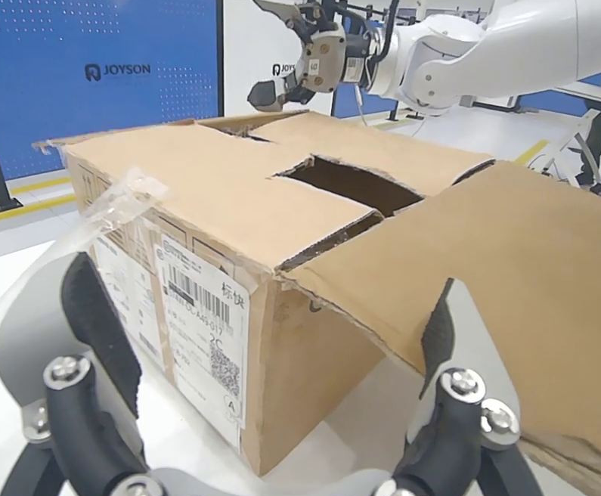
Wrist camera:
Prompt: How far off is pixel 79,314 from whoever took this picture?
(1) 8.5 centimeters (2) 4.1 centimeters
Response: (1) 8.5 centimeters

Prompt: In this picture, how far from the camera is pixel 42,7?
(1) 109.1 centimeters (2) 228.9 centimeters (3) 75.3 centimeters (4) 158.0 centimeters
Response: (4) 158.0 centimeters

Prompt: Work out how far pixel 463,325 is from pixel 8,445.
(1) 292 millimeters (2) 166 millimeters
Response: (1) 292 millimeters

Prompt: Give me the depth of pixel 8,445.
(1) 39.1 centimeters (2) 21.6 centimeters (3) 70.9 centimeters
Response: (2) 21.6 centimeters

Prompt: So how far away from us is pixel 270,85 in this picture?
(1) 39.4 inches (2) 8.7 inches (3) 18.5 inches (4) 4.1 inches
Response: (3) 18.5 inches

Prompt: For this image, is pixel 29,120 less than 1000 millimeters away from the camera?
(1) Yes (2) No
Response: (2) No

